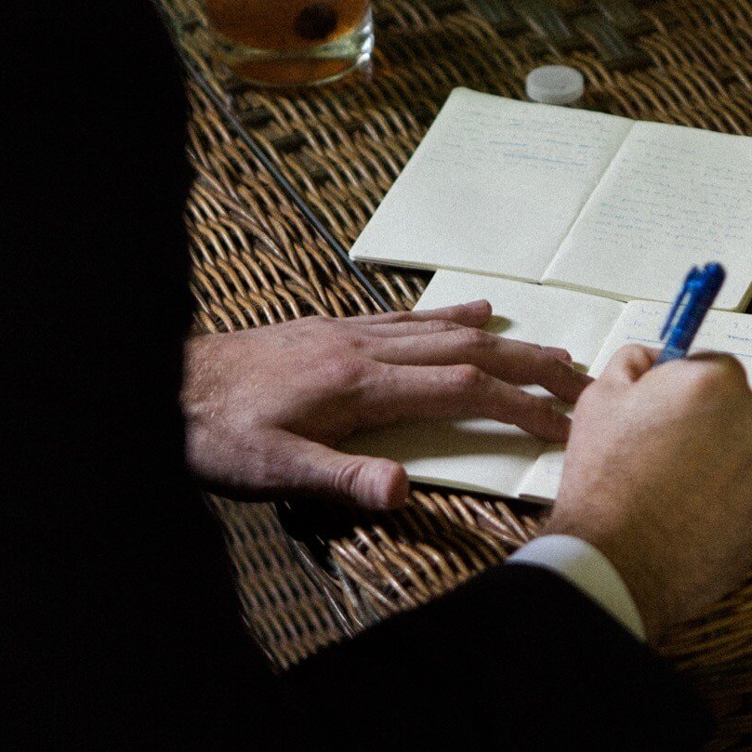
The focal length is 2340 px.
Quick one: is the blue ballpoint pen at pixel column 690, row 310 under 3 centimeters wide?
Yep

